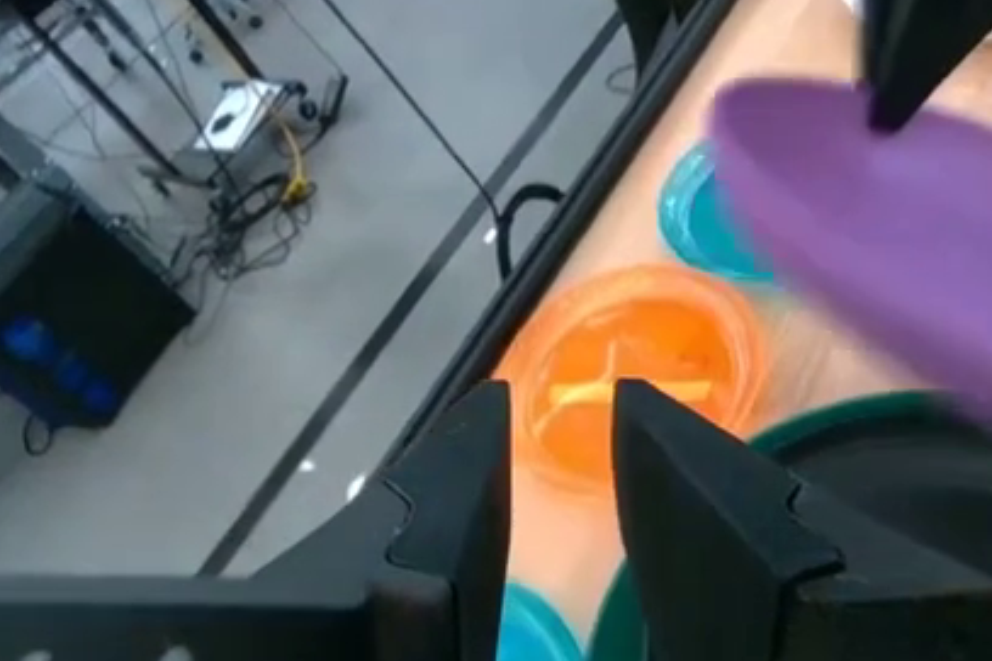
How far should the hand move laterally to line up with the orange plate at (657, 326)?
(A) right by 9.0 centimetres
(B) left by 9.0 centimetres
(A) right by 9.0 centimetres
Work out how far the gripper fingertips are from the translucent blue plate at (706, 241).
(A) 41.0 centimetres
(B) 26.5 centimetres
(A) 41.0 centimetres
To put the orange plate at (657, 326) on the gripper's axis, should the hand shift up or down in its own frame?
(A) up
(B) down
(B) down
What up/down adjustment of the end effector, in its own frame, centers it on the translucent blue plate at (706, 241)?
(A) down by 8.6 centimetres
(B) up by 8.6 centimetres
(A) down by 8.6 centimetres
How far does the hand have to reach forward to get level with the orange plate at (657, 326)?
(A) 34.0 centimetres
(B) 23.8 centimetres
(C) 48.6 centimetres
(A) 34.0 centimetres
